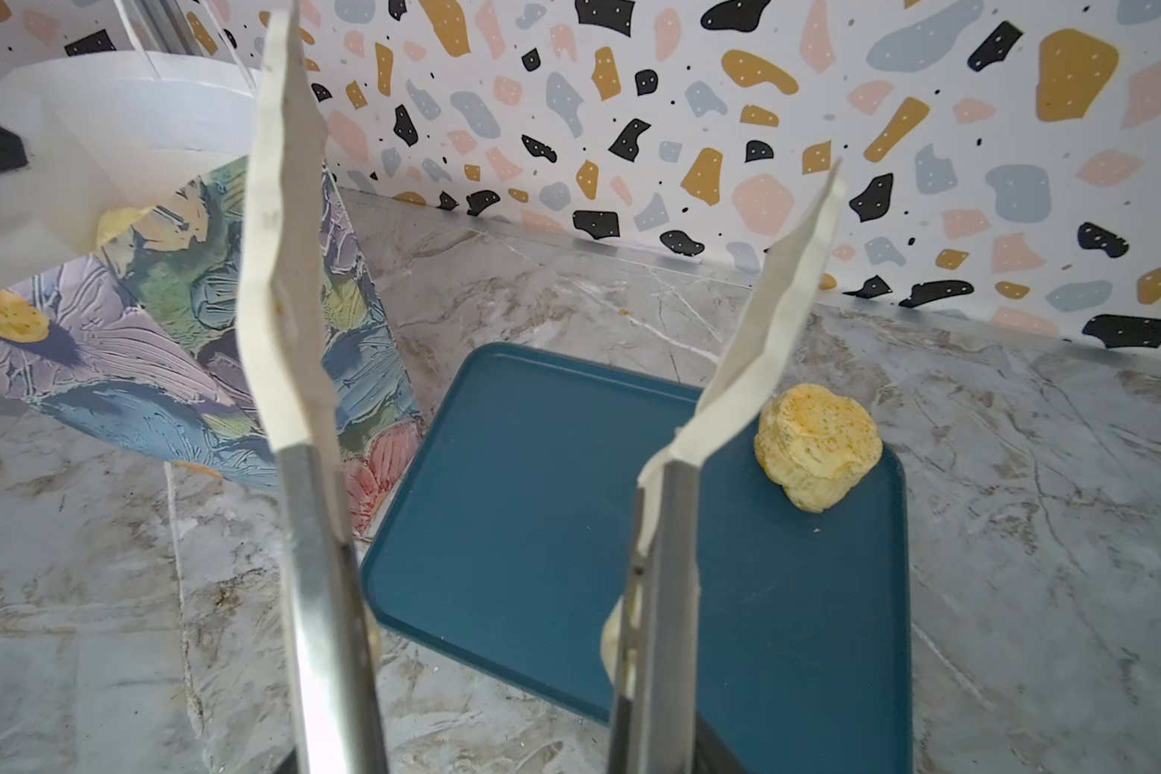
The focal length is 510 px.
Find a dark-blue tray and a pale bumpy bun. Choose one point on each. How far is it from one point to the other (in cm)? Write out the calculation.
Dark-blue tray: at (497, 562), depth ≈ 39.4 cm
Pale bumpy bun: at (816, 443), depth ≈ 36.5 cm
Difference across the image ≈ 24.8 cm
Depth difference = 39.4 - 36.5 = 2.9 cm
Distance = sqrt(difference across the image^2 + depth difference^2) = sqrt(24.8^2 + 2.9^2) = 25.0 cm
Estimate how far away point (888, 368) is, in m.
0.463
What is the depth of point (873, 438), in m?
0.373
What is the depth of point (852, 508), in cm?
39.2
